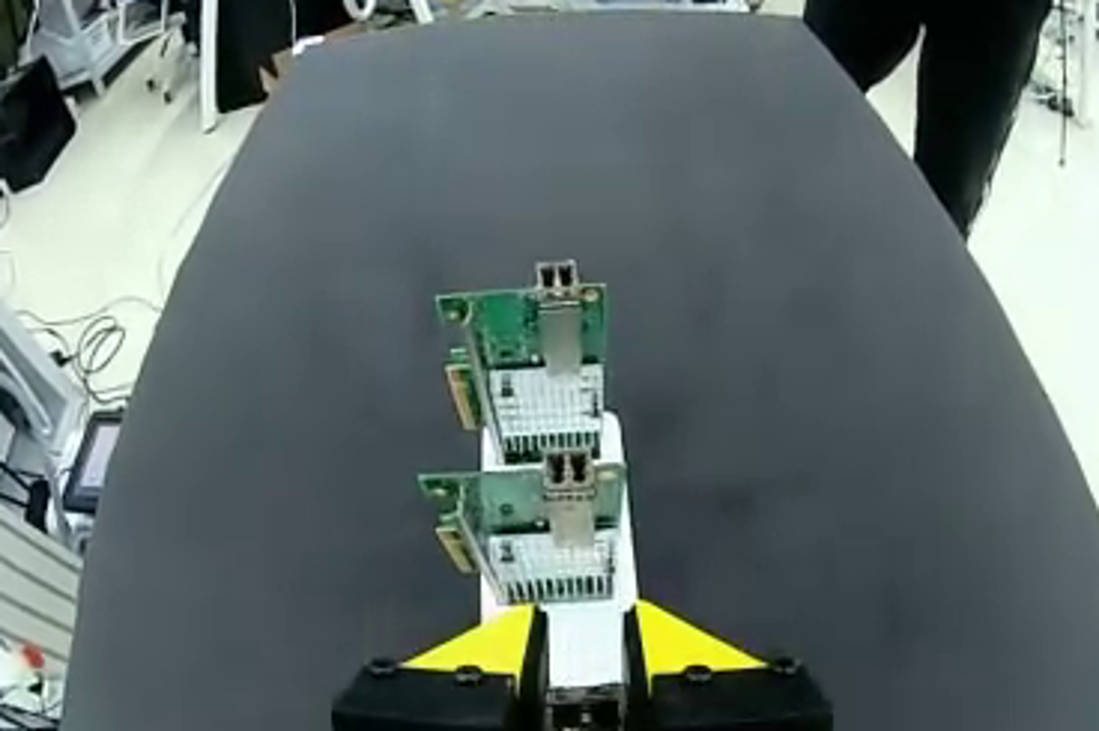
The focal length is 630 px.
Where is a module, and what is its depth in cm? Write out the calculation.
Position in the image: (527, 374)
Opposite edges: (447, 371), (604, 355)
Size in the image = sqrt((604 - 447)^2 + (371 - 355)^2) = 158 px
Actual size: about 6.8 cm
Distance = focal length * actual size / size in the image = 630 * 6.8 / 158 = 27.1 cm
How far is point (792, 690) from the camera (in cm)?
8.0
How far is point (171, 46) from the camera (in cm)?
230.2
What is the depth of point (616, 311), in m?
0.42
